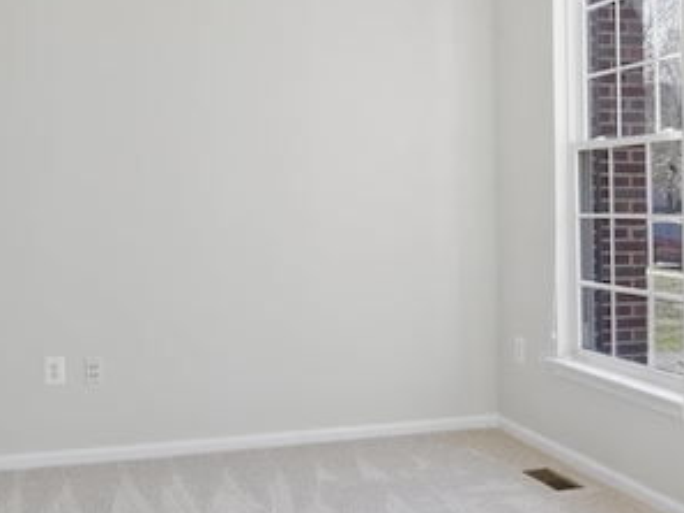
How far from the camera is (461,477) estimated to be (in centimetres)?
366

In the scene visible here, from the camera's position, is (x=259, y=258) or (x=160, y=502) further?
(x=259, y=258)

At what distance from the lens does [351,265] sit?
4193 mm

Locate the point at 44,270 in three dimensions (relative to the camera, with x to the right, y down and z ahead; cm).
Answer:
(-132, 6, 372)

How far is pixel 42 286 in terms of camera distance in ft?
12.2

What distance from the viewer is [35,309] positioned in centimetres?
372

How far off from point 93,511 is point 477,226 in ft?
7.59

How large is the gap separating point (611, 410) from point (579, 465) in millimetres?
335

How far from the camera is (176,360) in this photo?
12.9 feet

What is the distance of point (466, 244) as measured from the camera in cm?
439

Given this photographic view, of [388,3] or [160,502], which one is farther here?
[388,3]

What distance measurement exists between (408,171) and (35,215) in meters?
1.79

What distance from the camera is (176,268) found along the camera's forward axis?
154 inches

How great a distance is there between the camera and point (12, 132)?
3.64 m

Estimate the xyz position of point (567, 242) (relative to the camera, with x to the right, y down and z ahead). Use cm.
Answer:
(101, -7, 395)

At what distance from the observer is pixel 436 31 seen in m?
4.28

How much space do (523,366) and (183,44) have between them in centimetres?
224

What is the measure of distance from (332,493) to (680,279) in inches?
61.5

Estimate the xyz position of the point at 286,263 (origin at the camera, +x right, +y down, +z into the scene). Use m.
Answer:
(-0.27, 0.03, 4.08)

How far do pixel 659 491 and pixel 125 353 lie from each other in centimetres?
227
